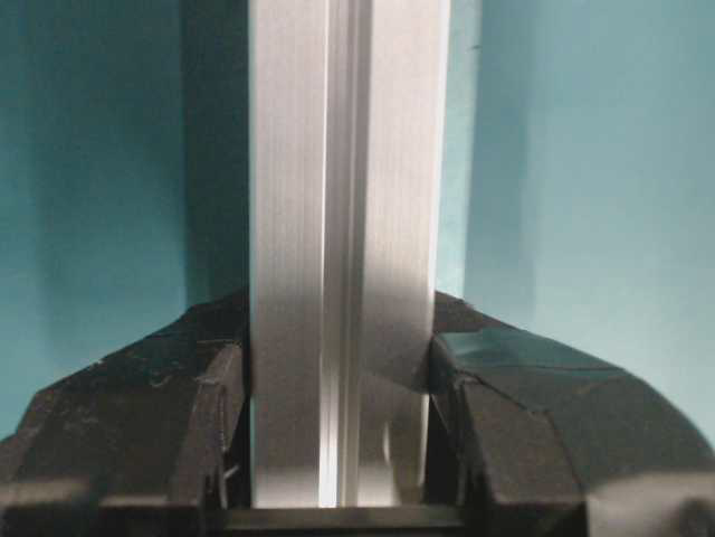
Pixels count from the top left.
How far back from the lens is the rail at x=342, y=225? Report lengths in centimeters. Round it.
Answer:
11 cm
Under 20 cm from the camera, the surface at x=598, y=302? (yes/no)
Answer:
yes
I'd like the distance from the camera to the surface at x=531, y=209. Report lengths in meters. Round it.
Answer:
0.15 m
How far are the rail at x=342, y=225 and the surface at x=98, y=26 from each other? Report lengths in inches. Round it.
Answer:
3 in
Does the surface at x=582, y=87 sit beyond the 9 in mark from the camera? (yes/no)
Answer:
no
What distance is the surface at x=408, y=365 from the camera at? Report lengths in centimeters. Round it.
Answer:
11 cm
